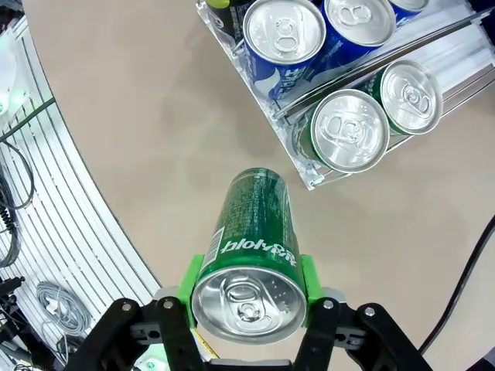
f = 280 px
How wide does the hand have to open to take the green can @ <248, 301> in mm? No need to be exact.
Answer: 43 millimeters
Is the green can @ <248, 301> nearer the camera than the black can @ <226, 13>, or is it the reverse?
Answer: the green can
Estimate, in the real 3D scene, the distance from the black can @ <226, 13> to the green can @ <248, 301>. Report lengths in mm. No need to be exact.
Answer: 205 millimeters
